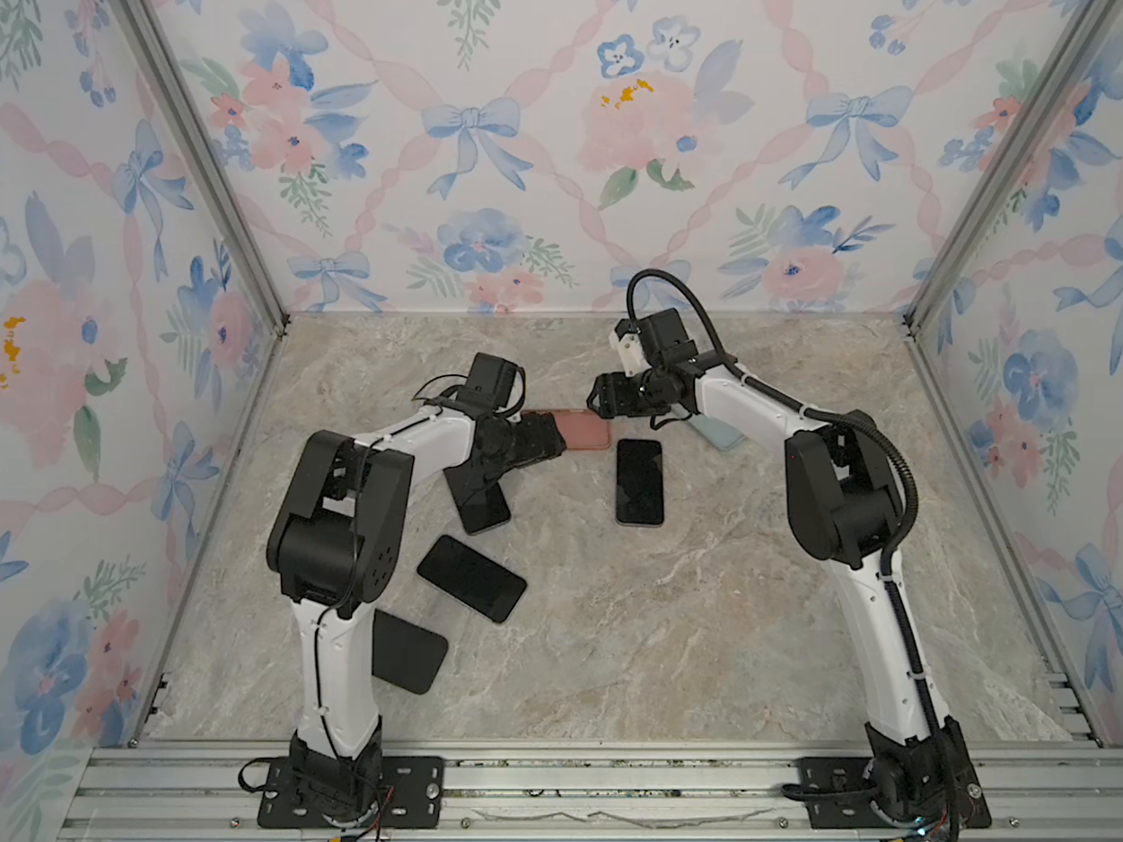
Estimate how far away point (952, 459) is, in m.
1.067
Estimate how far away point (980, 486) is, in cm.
106.6
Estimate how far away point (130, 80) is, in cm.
86.2
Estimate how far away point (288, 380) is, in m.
1.146
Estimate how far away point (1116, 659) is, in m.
0.826
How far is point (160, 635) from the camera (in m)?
0.919
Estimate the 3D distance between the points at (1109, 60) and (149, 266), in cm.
126.8
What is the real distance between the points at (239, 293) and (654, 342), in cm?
73.4
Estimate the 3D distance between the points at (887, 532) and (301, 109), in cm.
92.5
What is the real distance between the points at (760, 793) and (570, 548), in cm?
37.0
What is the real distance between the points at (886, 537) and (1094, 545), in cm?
44.7
